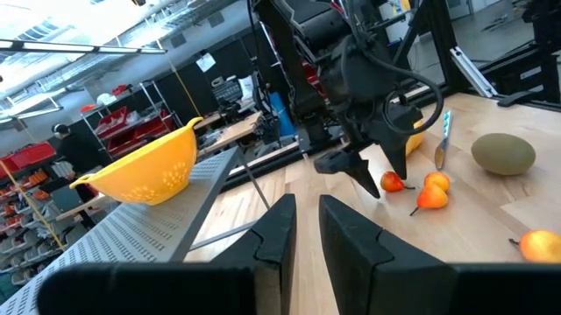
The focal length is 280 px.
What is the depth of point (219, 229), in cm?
60.6
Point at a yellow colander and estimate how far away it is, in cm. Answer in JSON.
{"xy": [145, 178], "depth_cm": 34.2}
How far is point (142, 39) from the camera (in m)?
4.441
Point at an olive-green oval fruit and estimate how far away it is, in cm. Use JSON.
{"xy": [503, 153], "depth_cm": 34.7}
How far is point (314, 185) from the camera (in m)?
0.590
